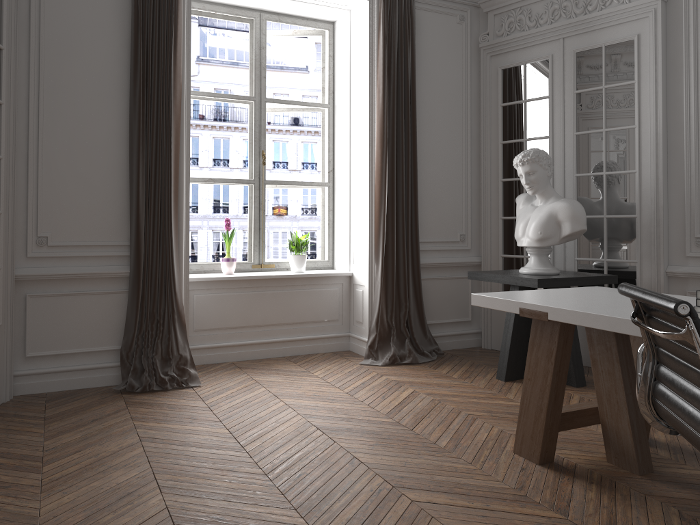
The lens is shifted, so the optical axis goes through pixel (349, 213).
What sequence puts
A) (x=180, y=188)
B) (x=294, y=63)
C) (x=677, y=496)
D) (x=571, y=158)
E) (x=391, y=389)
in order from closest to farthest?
(x=677, y=496) → (x=391, y=389) → (x=180, y=188) → (x=571, y=158) → (x=294, y=63)

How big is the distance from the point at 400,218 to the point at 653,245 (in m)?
1.91

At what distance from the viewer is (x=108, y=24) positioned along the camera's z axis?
4.20 metres

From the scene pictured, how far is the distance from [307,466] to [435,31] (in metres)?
3.96

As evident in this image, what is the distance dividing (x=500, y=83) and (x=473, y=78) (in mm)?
306

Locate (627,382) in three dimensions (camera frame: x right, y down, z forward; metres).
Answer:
(1.26, 0.77, 2.74)

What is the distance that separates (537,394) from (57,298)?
10.1 feet

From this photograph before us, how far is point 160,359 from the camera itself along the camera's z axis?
414cm

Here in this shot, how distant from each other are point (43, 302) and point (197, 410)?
1.32 m

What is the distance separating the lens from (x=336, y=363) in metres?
4.83

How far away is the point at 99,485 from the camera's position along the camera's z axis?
100.0 inches

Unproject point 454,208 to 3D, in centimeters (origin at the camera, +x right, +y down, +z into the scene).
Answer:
(94, -4, 545)

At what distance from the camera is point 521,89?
521 cm

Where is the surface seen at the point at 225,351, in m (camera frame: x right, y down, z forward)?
(-1.00, 1.11, 4.85)

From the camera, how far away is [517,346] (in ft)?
14.2

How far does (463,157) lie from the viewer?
5502mm

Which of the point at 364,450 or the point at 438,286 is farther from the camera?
the point at 438,286

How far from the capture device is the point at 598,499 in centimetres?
242

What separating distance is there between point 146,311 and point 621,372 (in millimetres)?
2991

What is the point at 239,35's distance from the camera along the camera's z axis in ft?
27.0

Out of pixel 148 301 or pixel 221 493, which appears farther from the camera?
pixel 148 301

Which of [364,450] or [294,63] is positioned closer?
[364,450]

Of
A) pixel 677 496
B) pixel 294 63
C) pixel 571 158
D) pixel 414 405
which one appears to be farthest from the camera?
pixel 294 63
